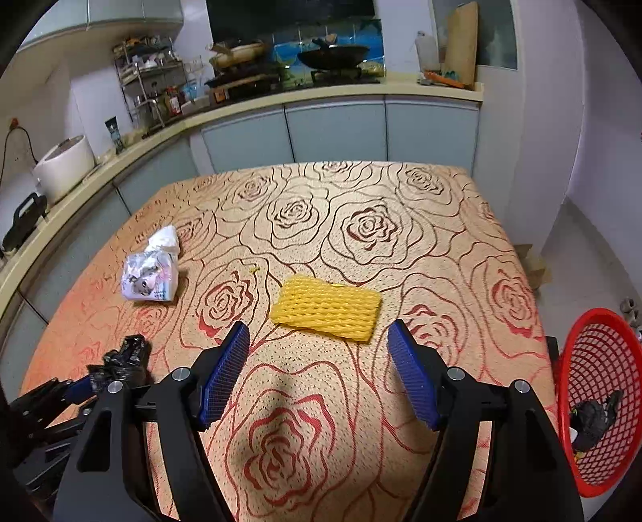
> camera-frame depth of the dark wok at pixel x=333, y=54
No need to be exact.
Roughly 0.71 m.
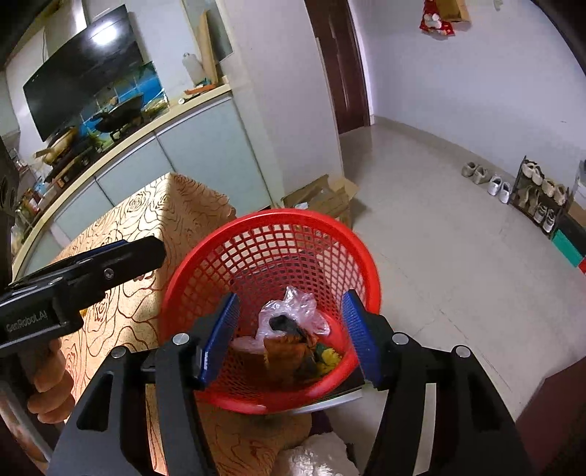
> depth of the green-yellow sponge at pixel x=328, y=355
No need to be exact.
Roughly 0.22 m.
